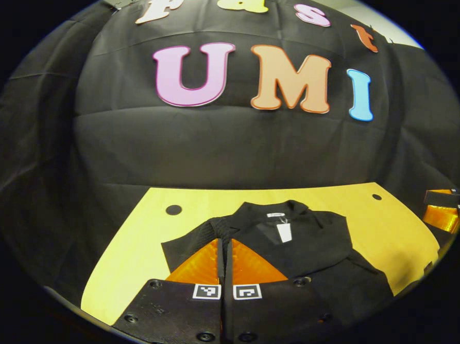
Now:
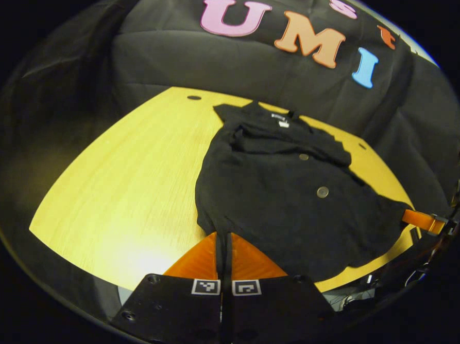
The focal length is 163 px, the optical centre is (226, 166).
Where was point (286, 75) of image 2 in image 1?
[275, 144]
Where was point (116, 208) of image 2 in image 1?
out of view
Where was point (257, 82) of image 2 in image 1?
[243, 164]
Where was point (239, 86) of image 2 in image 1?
[224, 174]
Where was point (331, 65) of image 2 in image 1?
[324, 109]
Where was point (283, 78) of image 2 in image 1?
[273, 150]
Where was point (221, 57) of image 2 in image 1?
[193, 141]
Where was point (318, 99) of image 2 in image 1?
[319, 160]
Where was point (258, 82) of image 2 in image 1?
[244, 164]
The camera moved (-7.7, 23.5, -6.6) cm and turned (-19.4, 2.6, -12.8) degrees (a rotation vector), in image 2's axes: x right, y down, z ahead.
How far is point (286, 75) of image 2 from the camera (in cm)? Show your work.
Same point in image 1: (275, 144)
Lens distortion: too large to triangulate
Depth ≈ 60.3 cm
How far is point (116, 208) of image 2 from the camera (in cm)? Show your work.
Same point in image 1: out of view, so can't triangulate
Depth ≈ 17.1 cm
